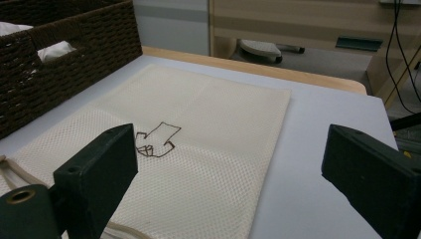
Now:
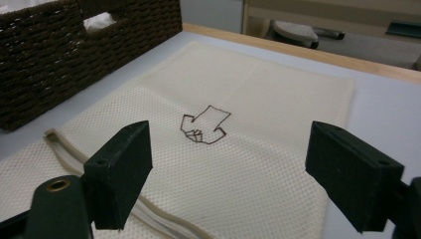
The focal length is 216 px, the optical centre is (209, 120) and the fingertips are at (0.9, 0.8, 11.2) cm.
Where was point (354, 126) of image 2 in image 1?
[289, 132]
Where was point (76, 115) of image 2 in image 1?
[31, 140]
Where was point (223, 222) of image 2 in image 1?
[165, 225]
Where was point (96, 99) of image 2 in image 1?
[53, 124]
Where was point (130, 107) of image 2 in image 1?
[86, 129]
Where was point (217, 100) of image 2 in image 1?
[170, 116]
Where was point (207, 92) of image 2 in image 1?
[160, 110]
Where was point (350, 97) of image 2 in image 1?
[287, 105]
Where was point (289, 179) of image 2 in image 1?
[228, 183]
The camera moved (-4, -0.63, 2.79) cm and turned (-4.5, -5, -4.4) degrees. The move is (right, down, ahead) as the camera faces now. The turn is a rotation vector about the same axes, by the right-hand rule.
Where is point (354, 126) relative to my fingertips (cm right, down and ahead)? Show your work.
Match in image 1: (289, 132)
Lens distortion: small
Corrected for the turn = (289, 132) rotated by (4.5, 5, 4.4) degrees = (310, 122)
Parallax in x = 310 − 354 = -44 px
Pixels from centre = 310 − 209 = 101 px
Depth = (focal length × move right − pixels from centre × move ahead) ÷ parallax = (216 × (-4) − 101 × 2.79) ÷ (-44) = (-864 − 281.79) ÷ (-44) = -1145.79 ÷ (-44) = 26.0 cm
Right of the camera ≈ 17.6 cm
Down from the camera ≈ 0.8 cm
Offset = (right, down, depth) − fingertips = (17.6, 0.8, 26.0) − (0.9, 0.8, 11.2) = (16.7, 0.0, 14.8) cm
If I closed now, would that point be between the fingertips? no
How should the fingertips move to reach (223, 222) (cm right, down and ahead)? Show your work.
Match in image 1: (165, 225)
Lens distortion: small
Corrected for the turn = (165, 225) rotated by (4.5, 5, 4.4) degrees = (179, 201)
Parallax in x = 179 − 223 = -44 px
Pixels from centre = 179 − 209 = -30 px
Depth = (focal length × move right − pixels from centre × move ahead) ÷ parallax = (216 × (-4) − (-30) × 2.79) ÷ (-44) = (-864 − (-83.7)) ÷ (-44) = -780.3 ÷ (-44) = 17.7 cm
Right of the camera = (x − centre x) × depth ÷ focal length = (223 − 209) × 17.7 ÷ 216 = 1.1 cm
Down from the camera = (y − centre y) × depth ÷ focal length = (222 − 120) × 17.7 ÷ 216 = 8.4 cm
Offset = (right, down, depth) − fingertips = (1.1, 8.4, 17.7) − (0.9, 0.8, 11.2) = (0.2, 7.6, 6.5) cm
If I closed now, would that point be between the fingertips? no
